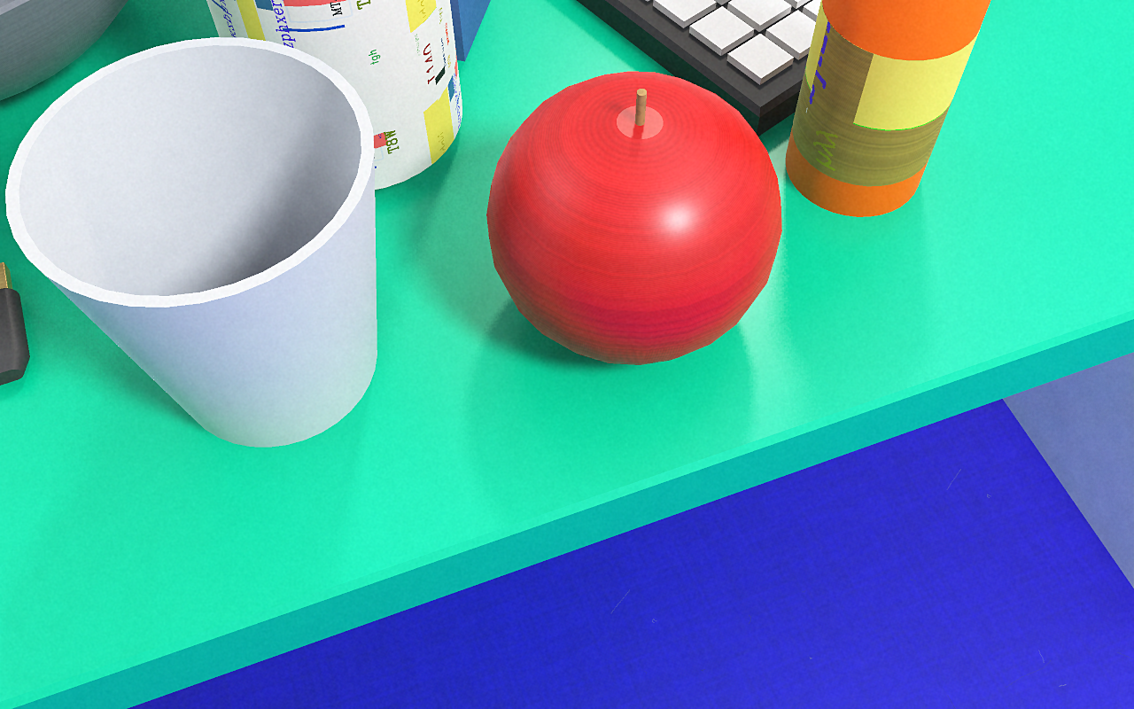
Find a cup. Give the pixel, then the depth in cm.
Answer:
(210, 213), 31.2 cm

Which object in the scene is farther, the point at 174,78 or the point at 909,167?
the point at 909,167

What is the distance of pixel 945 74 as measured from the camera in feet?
1.009

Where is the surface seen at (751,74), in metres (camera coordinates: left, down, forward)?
(-0.063, -0.096, 0.370)

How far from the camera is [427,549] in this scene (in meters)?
0.293

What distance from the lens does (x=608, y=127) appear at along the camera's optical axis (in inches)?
10.80

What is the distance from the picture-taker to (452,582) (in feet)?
1.014

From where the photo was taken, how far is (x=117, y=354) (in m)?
0.328

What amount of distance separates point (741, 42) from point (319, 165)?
6.51 inches

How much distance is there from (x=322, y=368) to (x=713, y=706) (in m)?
0.709

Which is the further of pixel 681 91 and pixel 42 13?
pixel 42 13

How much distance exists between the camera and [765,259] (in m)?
0.288

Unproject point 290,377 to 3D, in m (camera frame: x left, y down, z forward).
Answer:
(0.071, 0.006, 0.276)

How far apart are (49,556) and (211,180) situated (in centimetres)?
11.2

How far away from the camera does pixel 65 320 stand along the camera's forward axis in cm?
33.6

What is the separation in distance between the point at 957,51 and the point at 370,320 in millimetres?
179

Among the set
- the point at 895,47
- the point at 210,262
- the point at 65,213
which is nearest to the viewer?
the point at 65,213

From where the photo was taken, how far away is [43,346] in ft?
1.084
